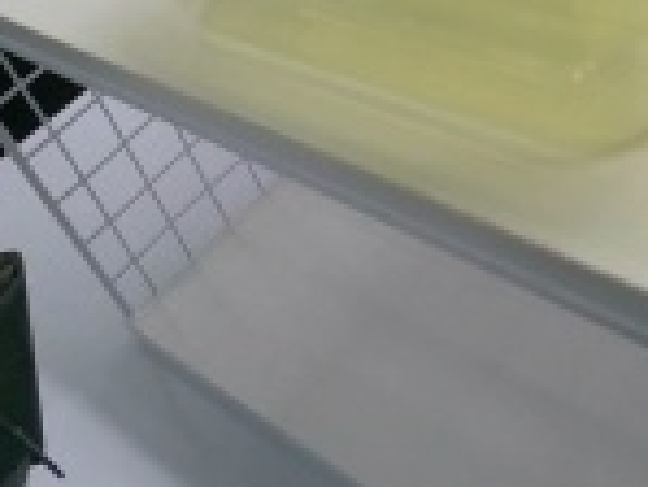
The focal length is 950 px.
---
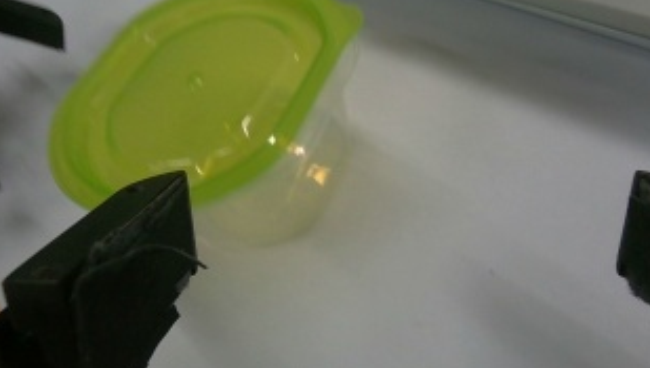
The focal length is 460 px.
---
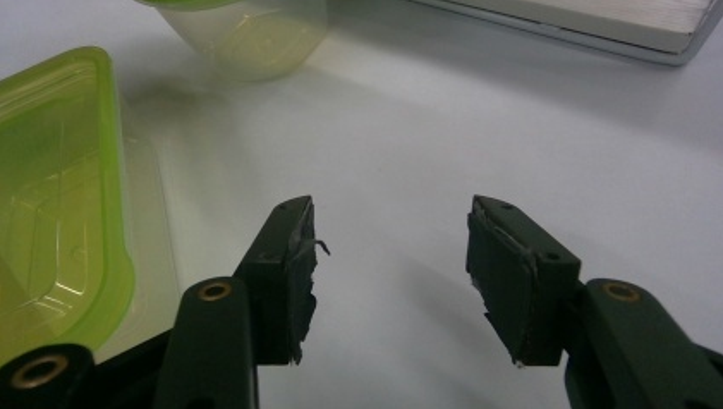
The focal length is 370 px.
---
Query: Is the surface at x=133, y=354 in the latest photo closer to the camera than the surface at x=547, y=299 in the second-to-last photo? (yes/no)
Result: yes
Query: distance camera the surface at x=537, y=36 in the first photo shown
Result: 0.165 meters
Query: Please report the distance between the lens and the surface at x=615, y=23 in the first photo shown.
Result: 0.150 meters
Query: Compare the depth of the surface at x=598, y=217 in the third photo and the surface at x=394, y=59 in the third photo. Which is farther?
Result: the surface at x=394, y=59 in the third photo
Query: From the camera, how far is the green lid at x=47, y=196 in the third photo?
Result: 0.198 meters
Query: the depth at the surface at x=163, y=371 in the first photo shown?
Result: 0.438 meters
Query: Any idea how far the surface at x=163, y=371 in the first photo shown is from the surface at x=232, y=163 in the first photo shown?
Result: 0.131 meters
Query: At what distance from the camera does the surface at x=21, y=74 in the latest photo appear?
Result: 0.170 meters
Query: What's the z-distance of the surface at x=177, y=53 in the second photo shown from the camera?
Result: 0.197 meters
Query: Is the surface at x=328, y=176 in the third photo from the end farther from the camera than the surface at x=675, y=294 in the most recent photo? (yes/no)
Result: yes
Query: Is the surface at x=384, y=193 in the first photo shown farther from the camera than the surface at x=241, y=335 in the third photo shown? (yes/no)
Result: yes
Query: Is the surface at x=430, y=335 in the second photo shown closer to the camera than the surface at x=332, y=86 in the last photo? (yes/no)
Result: yes
